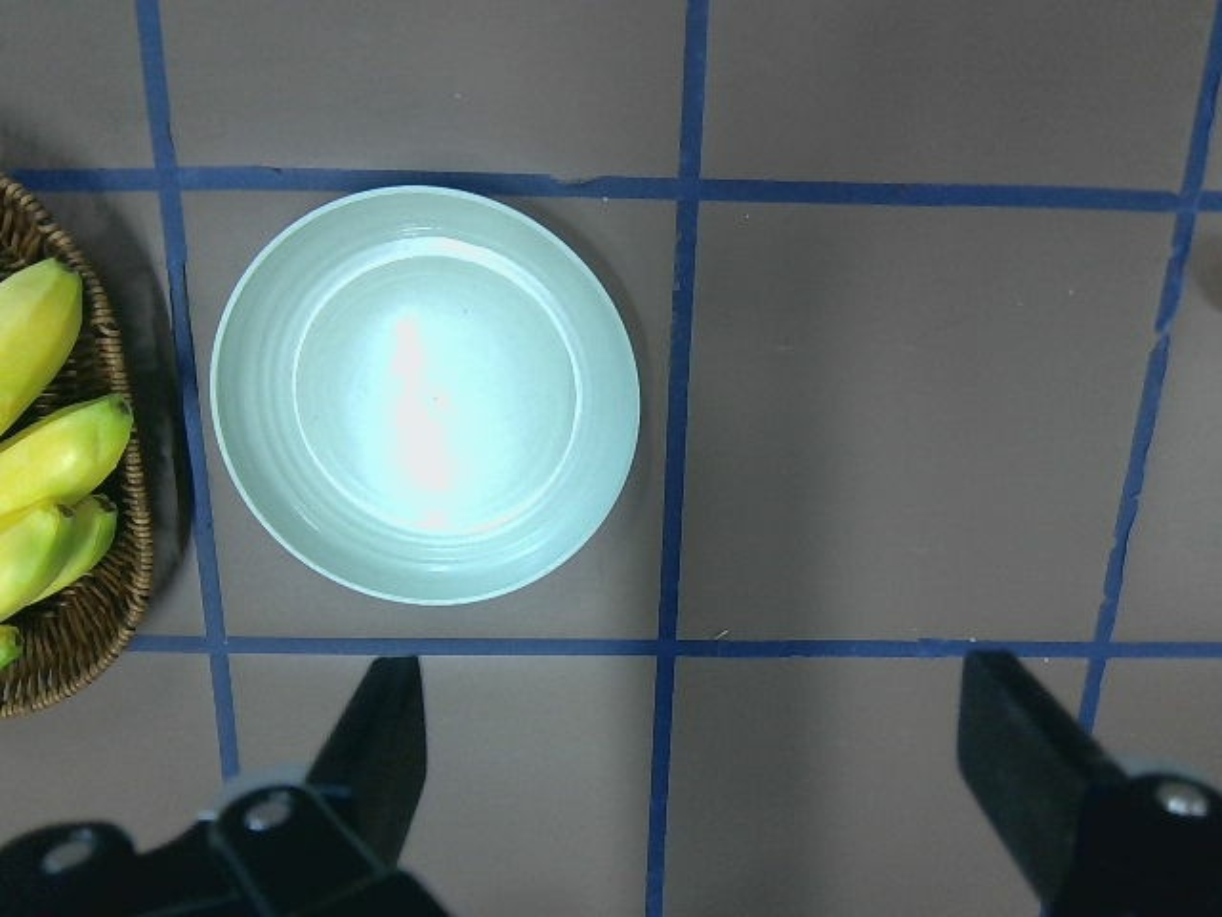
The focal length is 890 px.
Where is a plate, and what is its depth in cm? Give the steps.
Position in the image: (426, 390)
Opposite edges: (210, 394), (638, 394)
Size in the image = 638 - 210 = 428 px
True size: about 19.6 cm
Distance = focal length * true size / size in the image = 890 * 19.6 / 428 = 40.8 cm
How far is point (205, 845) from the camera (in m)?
0.095
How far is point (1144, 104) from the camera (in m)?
0.407
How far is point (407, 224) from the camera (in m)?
0.400
